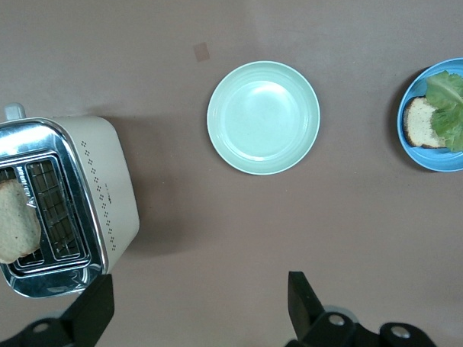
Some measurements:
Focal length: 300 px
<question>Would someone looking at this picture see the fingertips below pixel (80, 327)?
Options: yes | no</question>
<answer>no</answer>
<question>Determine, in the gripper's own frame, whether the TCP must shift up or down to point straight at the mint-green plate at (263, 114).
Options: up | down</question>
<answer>up</answer>
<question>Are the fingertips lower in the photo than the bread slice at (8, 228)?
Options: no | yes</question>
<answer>yes</answer>
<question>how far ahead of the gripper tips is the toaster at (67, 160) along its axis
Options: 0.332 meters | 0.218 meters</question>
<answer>0.218 meters</answer>
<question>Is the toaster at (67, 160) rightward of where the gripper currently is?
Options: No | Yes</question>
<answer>No</answer>
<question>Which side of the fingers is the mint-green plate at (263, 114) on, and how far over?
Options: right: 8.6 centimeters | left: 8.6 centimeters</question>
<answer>right: 8.6 centimeters</answer>
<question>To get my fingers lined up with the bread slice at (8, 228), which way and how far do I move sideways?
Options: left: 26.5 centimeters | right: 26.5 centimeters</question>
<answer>left: 26.5 centimeters</answer>
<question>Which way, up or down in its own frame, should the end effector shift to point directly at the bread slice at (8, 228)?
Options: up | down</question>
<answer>down</answer>
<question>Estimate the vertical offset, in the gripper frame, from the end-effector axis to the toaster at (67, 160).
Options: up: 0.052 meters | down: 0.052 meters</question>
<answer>up: 0.052 meters</answer>
